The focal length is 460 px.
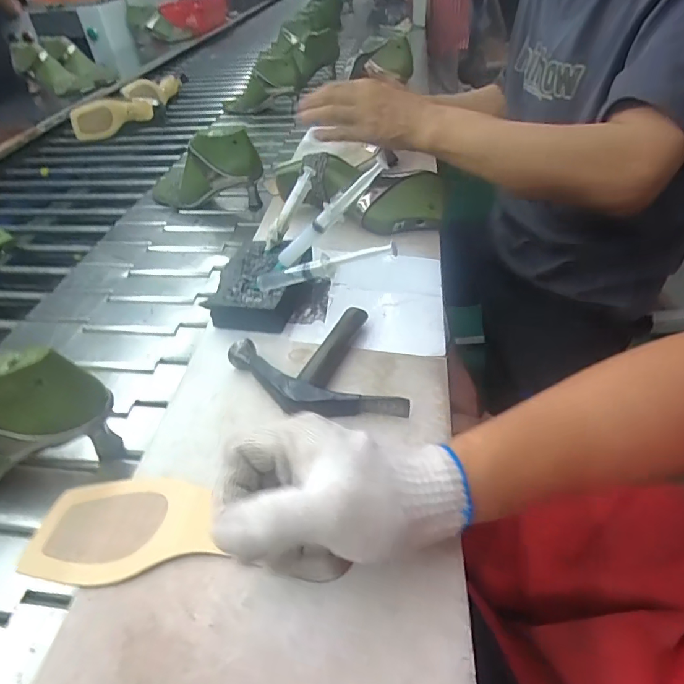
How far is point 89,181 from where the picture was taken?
38.59 inches

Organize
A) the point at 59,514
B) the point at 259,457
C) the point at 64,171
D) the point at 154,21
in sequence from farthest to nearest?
the point at 154,21
the point at 64,171
the point at 59,514
the point at 259,457

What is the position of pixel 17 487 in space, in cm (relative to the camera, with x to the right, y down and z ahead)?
(-30.6, 13.7, 43.6)

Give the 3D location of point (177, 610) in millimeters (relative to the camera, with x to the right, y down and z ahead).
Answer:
(-104, 170, 292)

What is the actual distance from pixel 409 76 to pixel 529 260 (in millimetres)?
588

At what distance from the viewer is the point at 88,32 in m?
1.81

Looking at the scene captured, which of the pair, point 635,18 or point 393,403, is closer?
point 393,403

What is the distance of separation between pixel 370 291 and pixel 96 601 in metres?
0.37

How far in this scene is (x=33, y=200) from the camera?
913mm

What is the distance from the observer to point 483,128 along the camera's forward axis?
540mm

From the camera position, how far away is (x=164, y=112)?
122.4cm

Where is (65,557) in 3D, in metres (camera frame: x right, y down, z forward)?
(-0.191, 0.149, 0.319)

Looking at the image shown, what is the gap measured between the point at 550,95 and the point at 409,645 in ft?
2.35

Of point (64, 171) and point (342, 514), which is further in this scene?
point (64, 171)

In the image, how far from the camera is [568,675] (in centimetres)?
33.4

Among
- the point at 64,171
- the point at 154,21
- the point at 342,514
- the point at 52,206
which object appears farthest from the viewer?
the point at 154,21

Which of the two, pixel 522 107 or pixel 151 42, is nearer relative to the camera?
pixel 522 107

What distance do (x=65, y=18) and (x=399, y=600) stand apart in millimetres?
2321

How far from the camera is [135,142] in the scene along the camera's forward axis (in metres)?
1.17

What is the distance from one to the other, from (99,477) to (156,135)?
102.9 centimetres

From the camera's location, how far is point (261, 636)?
28.0 centimetres

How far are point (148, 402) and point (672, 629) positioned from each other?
1.581 feet

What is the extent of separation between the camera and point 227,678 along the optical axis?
265mm
